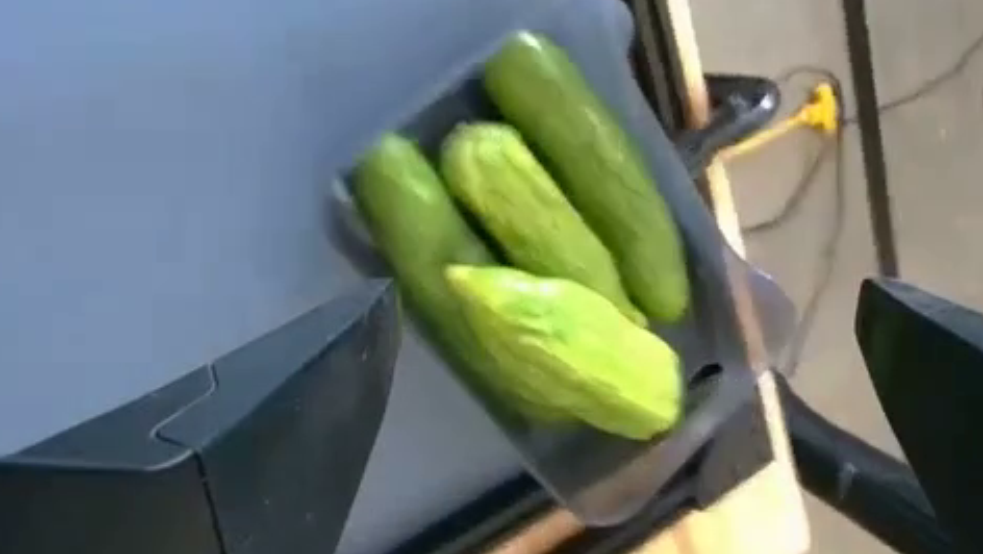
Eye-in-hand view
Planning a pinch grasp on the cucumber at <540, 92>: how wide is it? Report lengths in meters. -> My estimate is 0.036 meters.
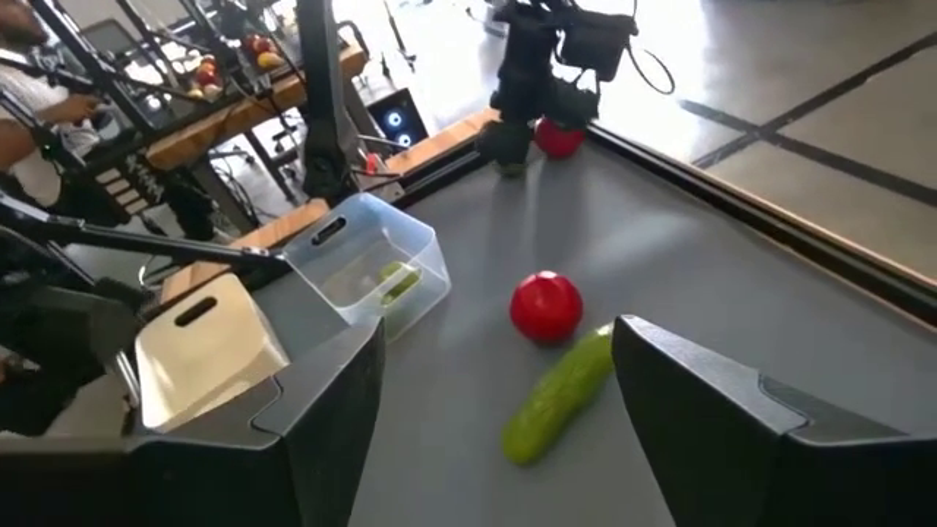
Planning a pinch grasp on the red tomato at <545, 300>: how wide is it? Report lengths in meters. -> My estimate is 0.067 meters.
